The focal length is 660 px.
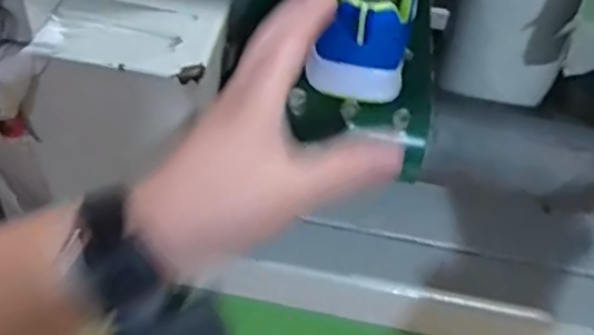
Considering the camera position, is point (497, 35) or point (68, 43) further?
point (497, 35)

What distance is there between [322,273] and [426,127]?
13.3 cm

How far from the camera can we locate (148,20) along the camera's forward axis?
39.2cm

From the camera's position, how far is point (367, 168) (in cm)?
33.0

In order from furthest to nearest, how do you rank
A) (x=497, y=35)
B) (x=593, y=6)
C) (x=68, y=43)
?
(x=497, y=35) → (x=593, y=6) → (x=68, y=43)

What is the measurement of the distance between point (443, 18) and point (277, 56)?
0.247 metres

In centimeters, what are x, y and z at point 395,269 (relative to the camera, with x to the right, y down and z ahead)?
(7.2, 7.5, 50.5)

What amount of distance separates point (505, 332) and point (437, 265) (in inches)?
2.60

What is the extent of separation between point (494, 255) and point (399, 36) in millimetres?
203

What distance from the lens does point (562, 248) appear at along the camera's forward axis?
528mm

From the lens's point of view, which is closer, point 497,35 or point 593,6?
point 593,6

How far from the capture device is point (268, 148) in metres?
0.321

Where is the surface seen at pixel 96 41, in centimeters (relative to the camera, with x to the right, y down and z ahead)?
(-11.7, -7.4, 37.6)

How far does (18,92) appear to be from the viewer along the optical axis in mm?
376

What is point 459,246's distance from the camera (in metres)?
0.522

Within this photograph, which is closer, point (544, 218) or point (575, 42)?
point (575, 42)

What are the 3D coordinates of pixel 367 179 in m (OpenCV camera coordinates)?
(0.034, 0.006, 0.330)

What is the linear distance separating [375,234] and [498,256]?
0.094m

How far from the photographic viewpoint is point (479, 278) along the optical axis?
507 millimetres

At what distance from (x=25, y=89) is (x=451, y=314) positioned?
335 millimetres

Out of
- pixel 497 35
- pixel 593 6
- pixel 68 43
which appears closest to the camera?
pixel 68 43

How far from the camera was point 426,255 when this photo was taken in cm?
51.4

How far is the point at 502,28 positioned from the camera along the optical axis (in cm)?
50.9
